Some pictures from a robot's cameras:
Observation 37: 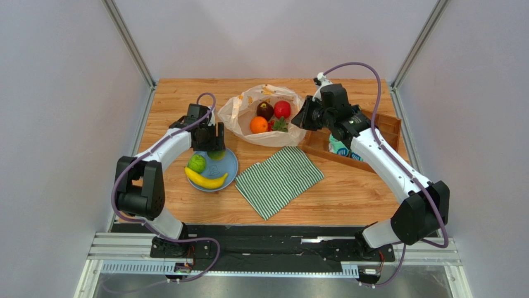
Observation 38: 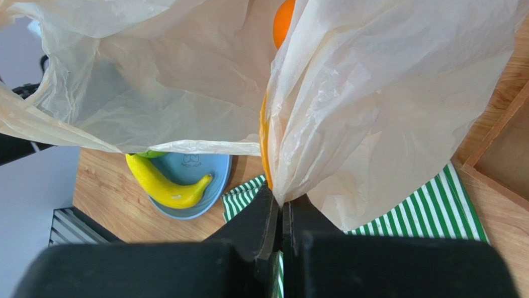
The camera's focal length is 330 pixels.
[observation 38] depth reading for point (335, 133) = 0.107 meters
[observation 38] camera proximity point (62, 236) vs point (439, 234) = point (439, 234)
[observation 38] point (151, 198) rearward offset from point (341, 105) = 0.415 meters
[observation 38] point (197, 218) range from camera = 0.500 meters
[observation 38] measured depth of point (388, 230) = 0.333 meters
